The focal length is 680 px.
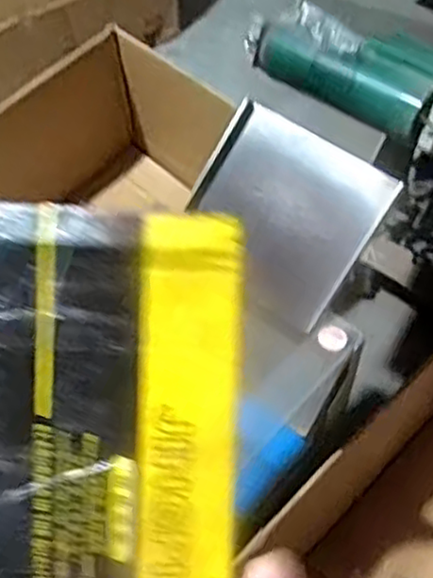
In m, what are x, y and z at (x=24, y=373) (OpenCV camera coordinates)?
(-0.054, 0.025, 0.193)

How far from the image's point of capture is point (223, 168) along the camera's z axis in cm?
67.1

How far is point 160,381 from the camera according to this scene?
7.64 inches

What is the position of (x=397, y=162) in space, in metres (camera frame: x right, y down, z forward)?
(0.276, -0.183, 1.077)

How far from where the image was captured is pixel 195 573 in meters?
0.187

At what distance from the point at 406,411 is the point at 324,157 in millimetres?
343

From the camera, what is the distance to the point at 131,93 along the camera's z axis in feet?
3.502

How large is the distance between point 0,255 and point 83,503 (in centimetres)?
7.3

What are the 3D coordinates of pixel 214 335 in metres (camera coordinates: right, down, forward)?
(0.000, 0.014, 0.198)

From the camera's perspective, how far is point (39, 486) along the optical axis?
0.616 feet

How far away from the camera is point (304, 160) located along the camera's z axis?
0.641m

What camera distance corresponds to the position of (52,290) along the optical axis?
0.641 ft

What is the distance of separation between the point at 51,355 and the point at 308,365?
1.304ft

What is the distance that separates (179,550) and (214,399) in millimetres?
45

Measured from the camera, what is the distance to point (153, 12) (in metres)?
1.496

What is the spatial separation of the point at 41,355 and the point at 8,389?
13 millimetres

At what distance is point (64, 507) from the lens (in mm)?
187

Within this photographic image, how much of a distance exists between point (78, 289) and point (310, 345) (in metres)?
0.406
